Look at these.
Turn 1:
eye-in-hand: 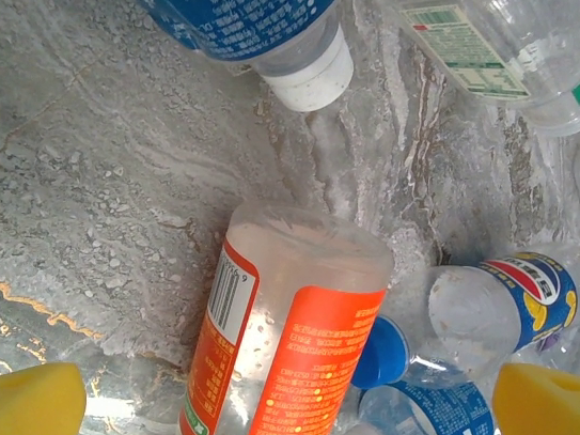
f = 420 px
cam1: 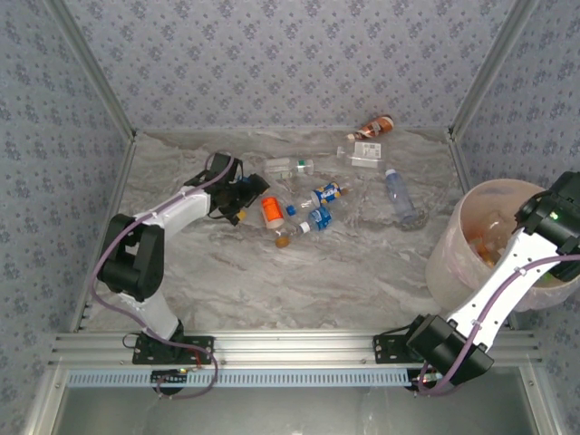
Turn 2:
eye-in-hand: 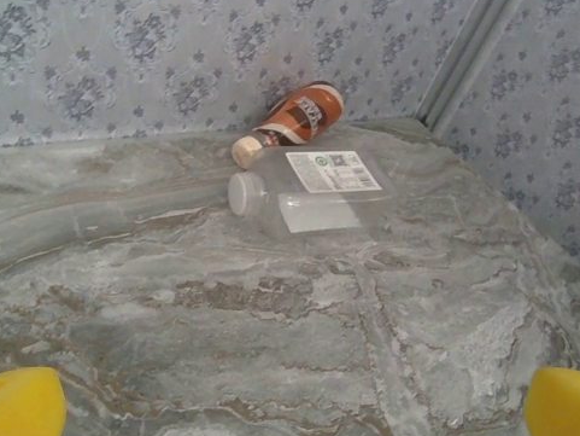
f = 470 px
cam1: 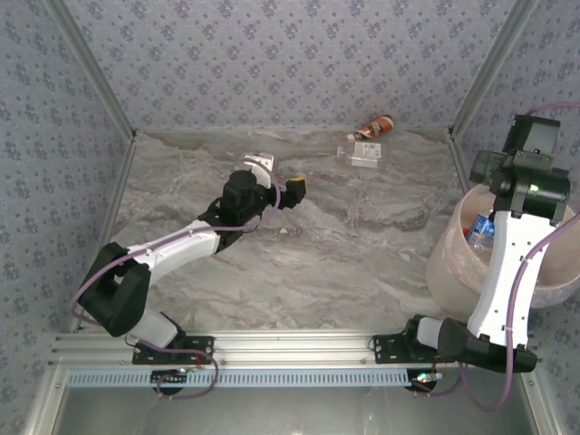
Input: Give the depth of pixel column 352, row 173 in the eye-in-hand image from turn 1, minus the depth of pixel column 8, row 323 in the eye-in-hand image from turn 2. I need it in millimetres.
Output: -110 millimetres
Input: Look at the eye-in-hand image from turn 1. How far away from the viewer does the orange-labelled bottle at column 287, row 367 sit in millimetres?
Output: approx. 125 millimetres
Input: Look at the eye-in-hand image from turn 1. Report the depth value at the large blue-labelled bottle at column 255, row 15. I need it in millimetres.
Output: approx. 96 millimetres
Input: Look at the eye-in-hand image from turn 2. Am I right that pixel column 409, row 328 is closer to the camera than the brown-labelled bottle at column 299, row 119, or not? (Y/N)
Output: Y
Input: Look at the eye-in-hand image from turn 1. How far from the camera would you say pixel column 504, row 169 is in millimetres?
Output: approx. 286 millimetres
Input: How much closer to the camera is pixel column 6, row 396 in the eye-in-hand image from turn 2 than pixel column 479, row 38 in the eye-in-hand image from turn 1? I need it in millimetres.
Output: 84 millimetres
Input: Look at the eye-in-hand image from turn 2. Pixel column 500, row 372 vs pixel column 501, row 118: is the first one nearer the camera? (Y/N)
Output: Y
